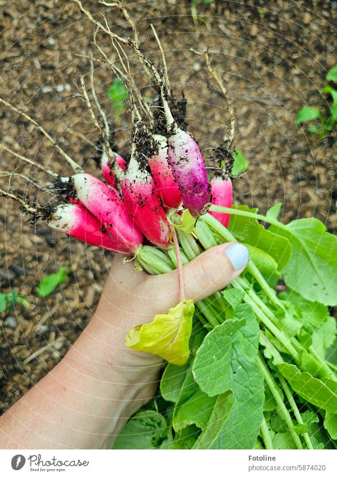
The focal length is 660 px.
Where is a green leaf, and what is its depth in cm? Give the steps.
Pixel: (233, 376)
Edge pixels: (237, 307), (240, 448)
Apparent span = √((240 − 237)² + (448 − 307)²) = 141 px
True span ≈ 8.8 cm
Distance from the camera = focal length × true span / apparent span = 660 × 8.8 / 141 = 41.2 cm
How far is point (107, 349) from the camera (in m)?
0.453
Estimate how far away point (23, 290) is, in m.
0.588
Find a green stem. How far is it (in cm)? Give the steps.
Pixel: (279, 401)
Edge pixels: (258, 355), (300, 448)
Apparent span = √((300 − 258)² + (448 − 355)²) = 102 px
True span ≈ 6.8 cm
Distance from the camera = focal length × true span / apparent span = 660 × 6.8 / 102 = 44.0 cm
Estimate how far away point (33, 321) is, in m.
0.585
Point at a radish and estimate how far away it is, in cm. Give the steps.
Pixel: (144, 203)
Edge pixels: (133, 144), (161, 245)
Apparent span = √((161 − 133)² + (245 − 144)²) = 105 px
True span ≈ 6.6 cm
Distance from the camera = focal length × true span / apparent span = 660 × 6.6 / 105 = 41.5 cm
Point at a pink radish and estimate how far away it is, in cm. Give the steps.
Pixel: (187, 166)
Edge pixels: (163, 92), (202, 213)
Apparent span = √((202 − 163)² + (213 − 92)²) = 127 px
True span ≈ 7.6 cm
Distance from the camera = focal length × true span / apparent span = 660 × 7.6 / 127 = 39.5 cm
